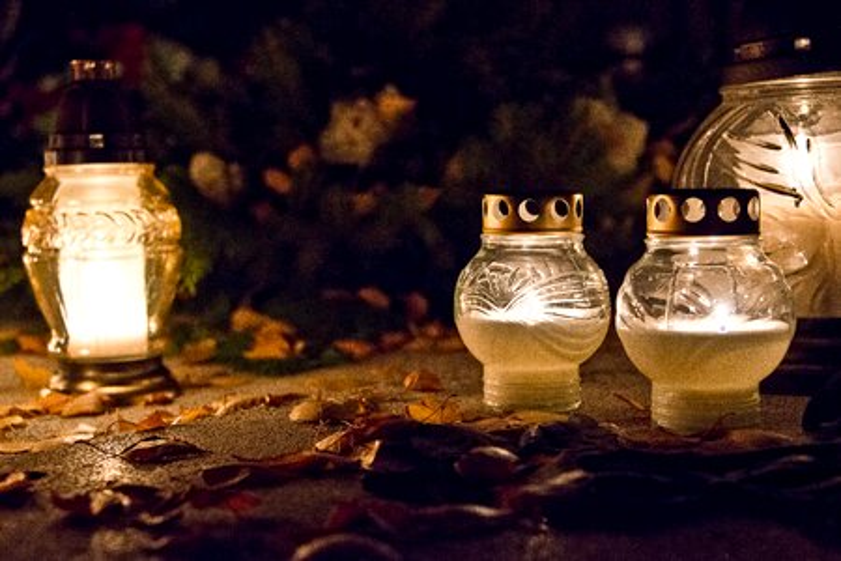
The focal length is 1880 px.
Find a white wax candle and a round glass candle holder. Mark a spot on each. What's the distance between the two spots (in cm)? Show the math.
White wax candle: pixel (101, 266), depth ≈ 127.3 cm
Round glass candle holder: pixel (103, 244), depth ≈ 126.8 cm
Gap in the image plane ≈ 1.5 cm
Depth gap = 127.3 - 126.8 = 0.5 cm
Straight-line distance = sqrt(gap in the image plane^2 + depth gap^2) = sqrt(1.5^2 + 0.5^2) = 1.6 cm
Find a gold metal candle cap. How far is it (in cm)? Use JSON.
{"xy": [703, 212], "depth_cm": 110.5}
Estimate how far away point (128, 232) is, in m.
1.274
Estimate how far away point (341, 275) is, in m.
1.615
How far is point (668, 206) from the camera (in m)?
1.110
